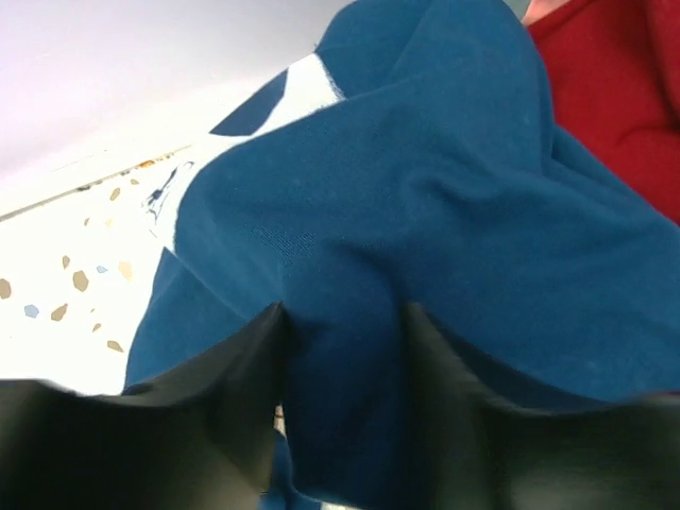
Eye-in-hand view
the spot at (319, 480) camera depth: 12.4 cm
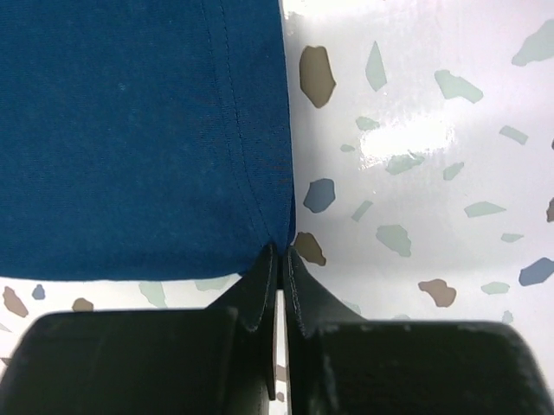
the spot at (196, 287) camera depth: 16.5 cm
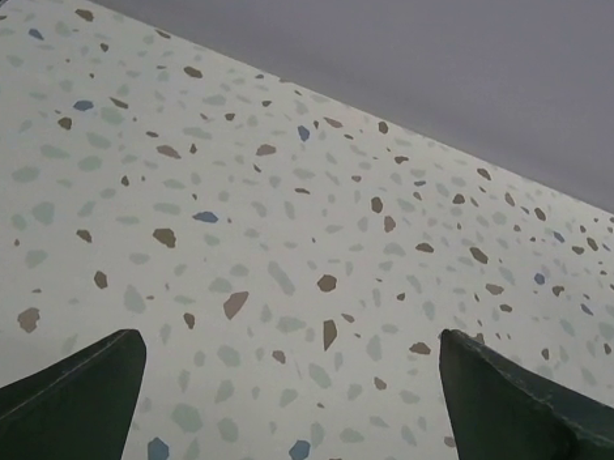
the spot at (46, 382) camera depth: 10.2 cm
